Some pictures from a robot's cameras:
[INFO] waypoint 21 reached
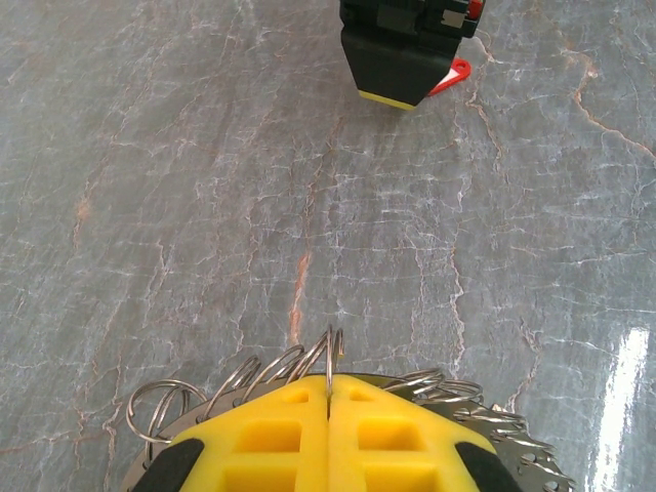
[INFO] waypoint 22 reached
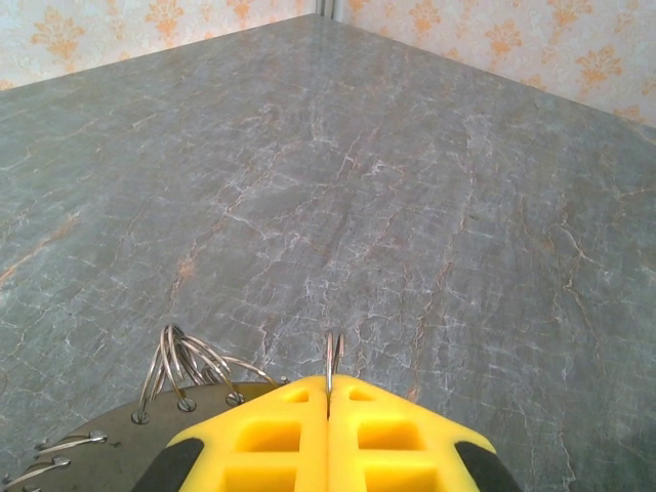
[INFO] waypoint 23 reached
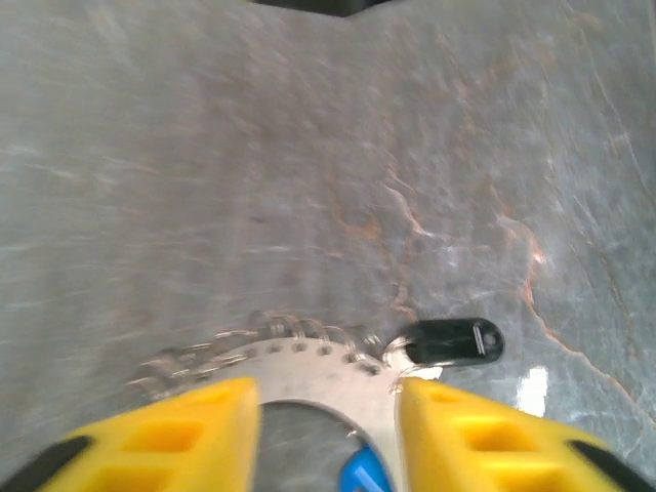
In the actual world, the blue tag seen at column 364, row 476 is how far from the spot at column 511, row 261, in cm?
13.1 centimetres
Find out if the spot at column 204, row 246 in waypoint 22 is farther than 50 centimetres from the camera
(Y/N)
N
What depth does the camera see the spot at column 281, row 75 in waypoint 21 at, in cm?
31.9 centimetres
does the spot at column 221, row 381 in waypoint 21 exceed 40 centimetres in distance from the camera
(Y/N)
N
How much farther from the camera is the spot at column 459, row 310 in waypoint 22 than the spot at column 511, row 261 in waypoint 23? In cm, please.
5.9 centimetres
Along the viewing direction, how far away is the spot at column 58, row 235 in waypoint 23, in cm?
22.6 centimetres
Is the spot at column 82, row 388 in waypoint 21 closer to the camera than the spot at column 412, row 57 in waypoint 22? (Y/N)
Y
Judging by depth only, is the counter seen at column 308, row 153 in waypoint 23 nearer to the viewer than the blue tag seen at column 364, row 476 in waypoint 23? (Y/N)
N
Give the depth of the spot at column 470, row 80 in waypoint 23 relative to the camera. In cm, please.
29.1 centimetres
